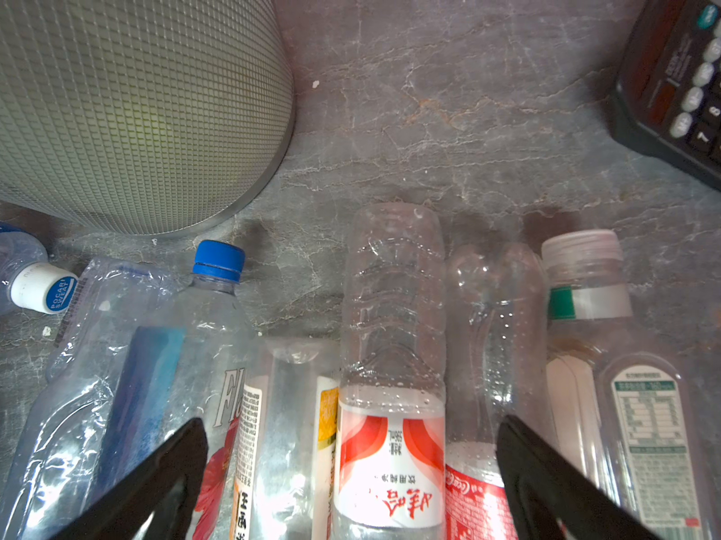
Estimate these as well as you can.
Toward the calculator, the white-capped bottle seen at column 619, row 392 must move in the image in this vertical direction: up.
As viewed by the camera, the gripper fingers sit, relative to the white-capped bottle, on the left.
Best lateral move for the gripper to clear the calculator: left.
